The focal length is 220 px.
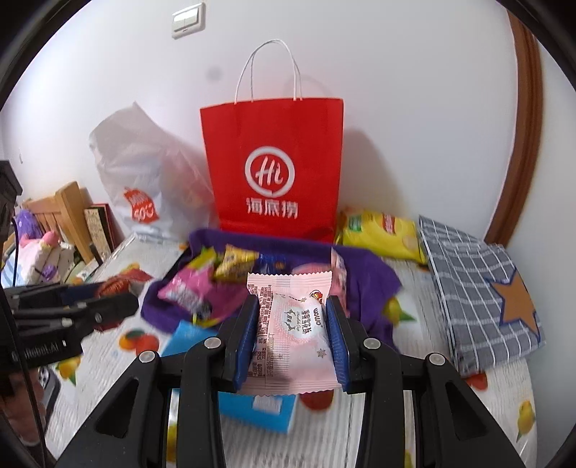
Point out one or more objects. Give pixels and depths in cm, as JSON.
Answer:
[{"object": "blue tissue pack", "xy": [259, 407], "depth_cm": 16.0}, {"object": "pink snack packet", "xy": [292, 324], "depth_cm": 9.8}, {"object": "yellow chip bag", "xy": [382, 234], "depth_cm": 39.5}, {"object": "grey checked cloth", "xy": [475, 288], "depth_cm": 30.3}]

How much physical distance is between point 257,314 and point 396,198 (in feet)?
1.478

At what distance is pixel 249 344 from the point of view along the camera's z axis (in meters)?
0.086

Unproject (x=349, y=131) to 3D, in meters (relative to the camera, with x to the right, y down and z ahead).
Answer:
(0.114, -0.226, 0.391)

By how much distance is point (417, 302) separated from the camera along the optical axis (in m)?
0.313

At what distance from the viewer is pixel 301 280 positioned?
0.122 m

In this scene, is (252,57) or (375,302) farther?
(252,57)

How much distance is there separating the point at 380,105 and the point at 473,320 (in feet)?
1.372

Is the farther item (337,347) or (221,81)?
(221,81)

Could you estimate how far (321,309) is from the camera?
104 millimetres

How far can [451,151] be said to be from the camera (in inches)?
14.20

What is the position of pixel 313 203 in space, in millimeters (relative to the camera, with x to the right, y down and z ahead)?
(33, -67, 354)

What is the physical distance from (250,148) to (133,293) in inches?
10.67

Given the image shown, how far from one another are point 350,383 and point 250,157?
336 mm

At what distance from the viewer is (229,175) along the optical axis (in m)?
0.356

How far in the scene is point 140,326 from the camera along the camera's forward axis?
0.275m

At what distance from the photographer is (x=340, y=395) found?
0.214 meters

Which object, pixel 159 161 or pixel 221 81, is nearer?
pixel 159 161
